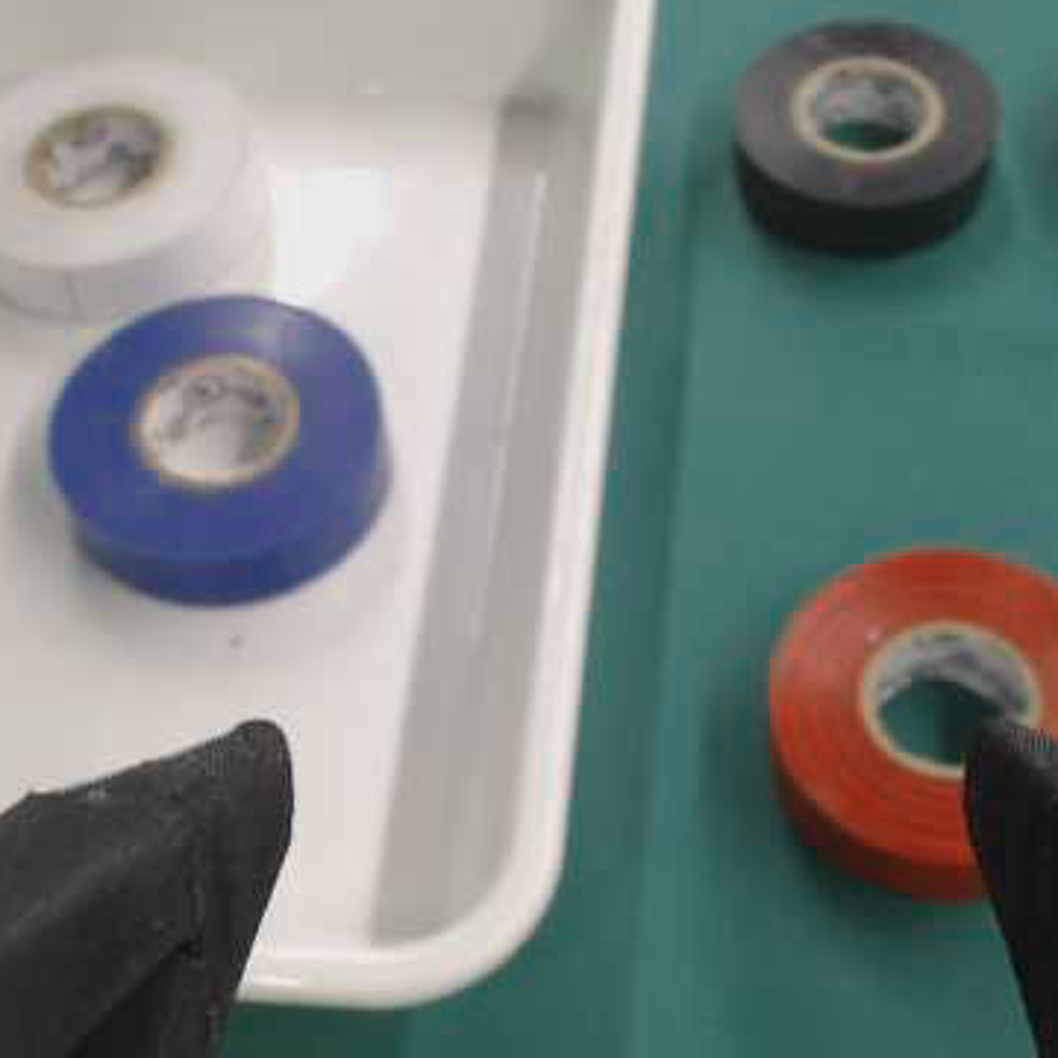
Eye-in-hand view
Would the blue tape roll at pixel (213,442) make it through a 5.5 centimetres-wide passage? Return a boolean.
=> False
